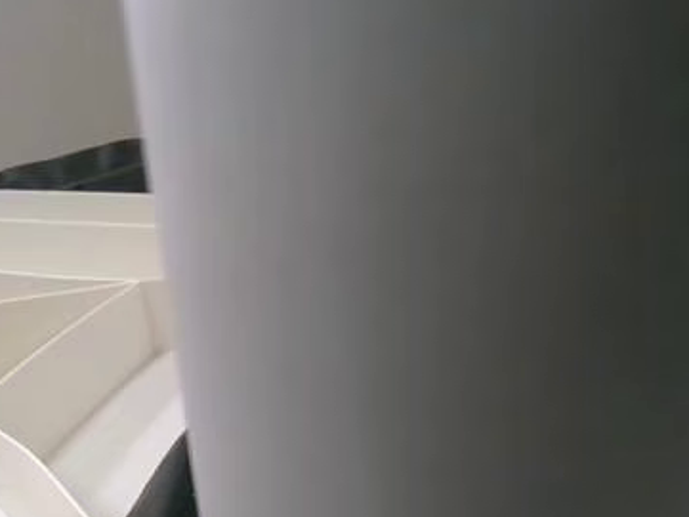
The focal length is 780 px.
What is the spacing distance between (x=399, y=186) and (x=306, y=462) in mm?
21

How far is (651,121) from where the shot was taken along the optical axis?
0.042 metres

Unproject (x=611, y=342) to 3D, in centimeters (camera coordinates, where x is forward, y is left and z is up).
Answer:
(4.6, -1.6, -0.5)

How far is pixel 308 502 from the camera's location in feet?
0.181

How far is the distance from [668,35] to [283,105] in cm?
2.2

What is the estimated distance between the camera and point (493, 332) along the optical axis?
0.048 meters

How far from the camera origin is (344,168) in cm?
4.7

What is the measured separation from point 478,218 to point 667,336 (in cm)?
1.4

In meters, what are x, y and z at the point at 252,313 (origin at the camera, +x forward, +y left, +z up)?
(0.054, 0.006, -0.004)

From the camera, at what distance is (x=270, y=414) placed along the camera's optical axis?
55 millimetres

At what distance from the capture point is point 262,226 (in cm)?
5.2

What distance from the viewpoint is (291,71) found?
0.156 ft

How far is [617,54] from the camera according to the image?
0.137 feet

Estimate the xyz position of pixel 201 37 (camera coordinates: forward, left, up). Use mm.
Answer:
(52, 9, 14)

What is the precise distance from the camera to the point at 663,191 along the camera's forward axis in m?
0.043

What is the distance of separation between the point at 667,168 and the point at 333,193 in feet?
0.064

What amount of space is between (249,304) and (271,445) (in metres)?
0.011
